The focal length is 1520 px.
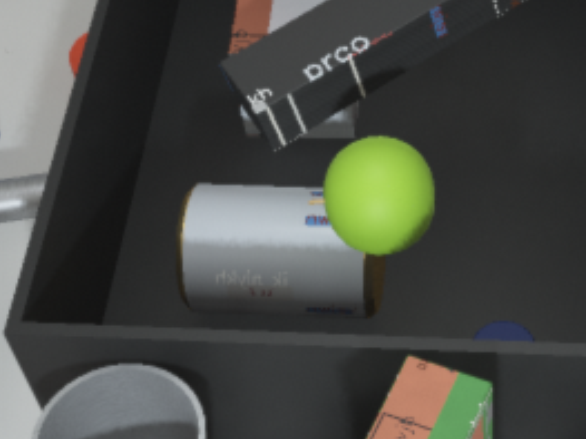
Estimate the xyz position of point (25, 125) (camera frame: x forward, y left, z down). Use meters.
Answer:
(1.022, 0.171, -0.060)

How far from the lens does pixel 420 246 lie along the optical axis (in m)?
0.924

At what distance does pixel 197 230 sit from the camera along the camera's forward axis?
2.821 feet

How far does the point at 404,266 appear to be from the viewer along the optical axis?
0.917m

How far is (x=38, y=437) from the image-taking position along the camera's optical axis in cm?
76.1

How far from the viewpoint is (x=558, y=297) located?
890mm

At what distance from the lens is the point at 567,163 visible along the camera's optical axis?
0.950 m

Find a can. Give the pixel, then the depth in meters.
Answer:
(270, 255), 0.851 meters

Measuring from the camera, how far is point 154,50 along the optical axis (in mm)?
1013

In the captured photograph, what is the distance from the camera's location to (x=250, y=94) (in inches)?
34.25
